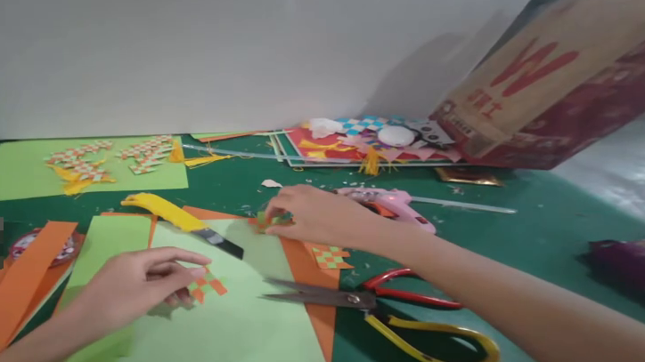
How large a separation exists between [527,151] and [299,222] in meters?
0.424

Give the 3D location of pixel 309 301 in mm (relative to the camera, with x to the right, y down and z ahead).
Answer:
(-6, 152, 272)

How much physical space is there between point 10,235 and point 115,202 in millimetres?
133

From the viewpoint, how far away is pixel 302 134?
1.965 ft

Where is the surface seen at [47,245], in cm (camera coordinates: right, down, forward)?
(-28.5, 8.3, 22.3)

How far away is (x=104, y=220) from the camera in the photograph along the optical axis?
0.938ft

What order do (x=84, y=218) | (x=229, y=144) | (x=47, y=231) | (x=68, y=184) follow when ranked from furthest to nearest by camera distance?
(x=229, y=144), (x=68, y=184), (x=84, y=218), (x=47, y=231)

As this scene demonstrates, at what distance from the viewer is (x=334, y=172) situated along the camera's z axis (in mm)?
519

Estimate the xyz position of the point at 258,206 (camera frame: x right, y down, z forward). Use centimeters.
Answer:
(-8.1, 4.2, 39.3)

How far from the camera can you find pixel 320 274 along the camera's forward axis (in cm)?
31.1

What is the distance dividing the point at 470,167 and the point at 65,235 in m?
0.641

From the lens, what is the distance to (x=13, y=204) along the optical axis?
26.6cm

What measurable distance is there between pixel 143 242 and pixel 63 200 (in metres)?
0.156

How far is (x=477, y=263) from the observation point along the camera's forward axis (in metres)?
0.262

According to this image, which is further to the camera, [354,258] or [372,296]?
[354,258]

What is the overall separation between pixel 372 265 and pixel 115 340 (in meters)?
0.280

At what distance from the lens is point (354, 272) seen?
32.7 cm

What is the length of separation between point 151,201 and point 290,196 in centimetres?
17.8

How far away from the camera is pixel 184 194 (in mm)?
379

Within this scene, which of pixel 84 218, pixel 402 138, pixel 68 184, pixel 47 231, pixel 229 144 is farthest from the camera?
pixel 402 138

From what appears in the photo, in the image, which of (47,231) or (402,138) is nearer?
(47,231)

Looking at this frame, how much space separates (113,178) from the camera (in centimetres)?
36.3
